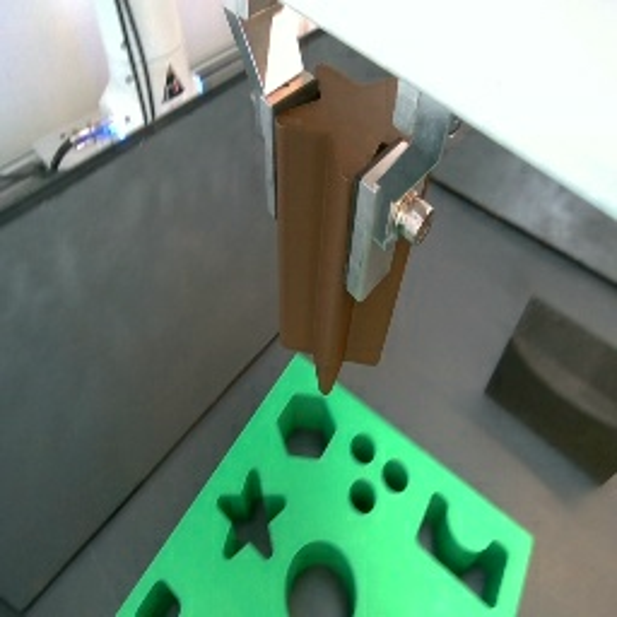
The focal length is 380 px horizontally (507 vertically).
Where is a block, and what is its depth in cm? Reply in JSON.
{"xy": [531, 369], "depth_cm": 35.8}
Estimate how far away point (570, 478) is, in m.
0.364
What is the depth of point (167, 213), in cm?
38.5
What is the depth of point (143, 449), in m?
0.365
